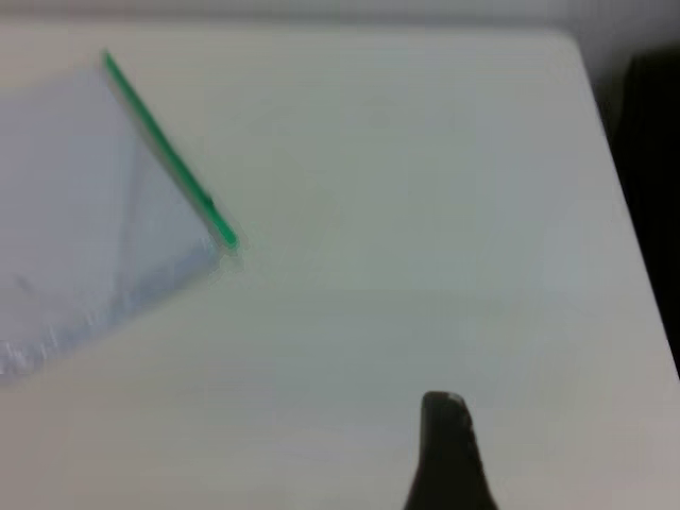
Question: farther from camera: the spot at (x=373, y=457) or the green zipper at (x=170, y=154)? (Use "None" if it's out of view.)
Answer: green zipper at (x=170, y=154)

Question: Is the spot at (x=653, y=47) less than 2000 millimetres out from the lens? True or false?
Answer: true

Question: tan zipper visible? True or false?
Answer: false

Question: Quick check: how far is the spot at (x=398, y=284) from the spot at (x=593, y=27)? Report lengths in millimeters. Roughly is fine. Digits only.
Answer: 429

